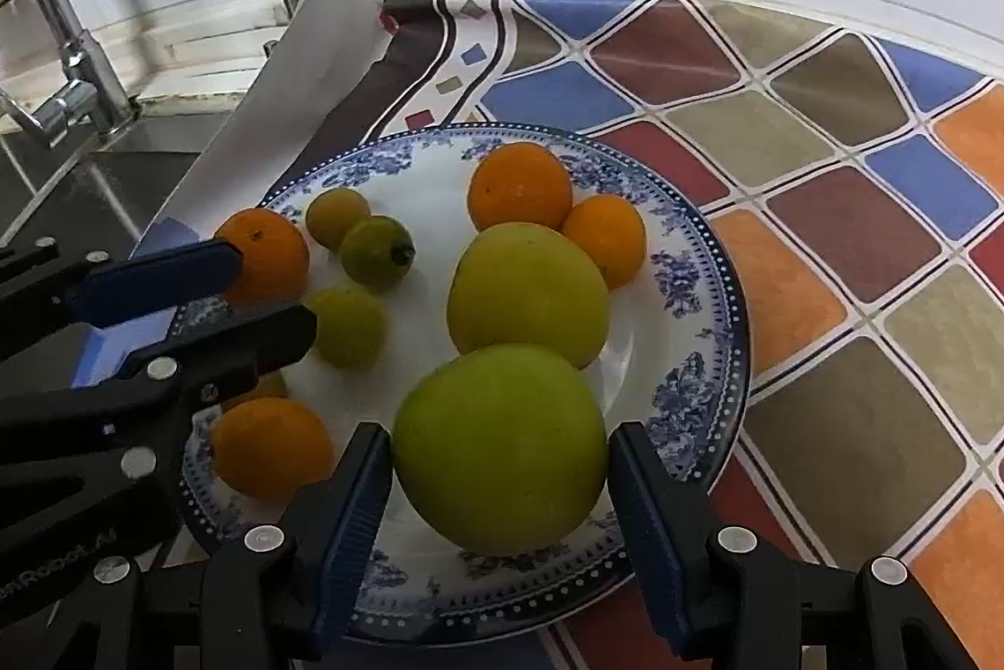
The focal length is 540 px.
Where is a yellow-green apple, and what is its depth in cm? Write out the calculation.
Position in the image: (528, 289)
Endpoints: (451, 283), (610, 303)
Size in the image = √((610 - 451)² + (303 - 283)²) = 160 px
Real size ≈ 4.7 cm
Distance = focal length × real size / size in the image = 540 × 4.7 / 160 = 15.9 cm
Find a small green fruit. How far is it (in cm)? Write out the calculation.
Position in the image: (345, 324)
Endpoints: (344, 285), (355, 371)
Size in the image = √((355 - 344)² + (371 - 285)²) = 87 px
Real size ≈ 3.0 cm
Distance = focal length × real size / size in the image = 540 × 3.0 / 87 = 18.6 cm
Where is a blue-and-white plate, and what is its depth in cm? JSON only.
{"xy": [705, 318], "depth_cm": 17.4}
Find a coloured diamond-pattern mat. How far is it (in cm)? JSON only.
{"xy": [933, 301], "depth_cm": 17.6}
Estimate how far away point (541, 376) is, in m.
0.113
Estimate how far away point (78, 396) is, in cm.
8.4
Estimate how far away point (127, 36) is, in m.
0.434
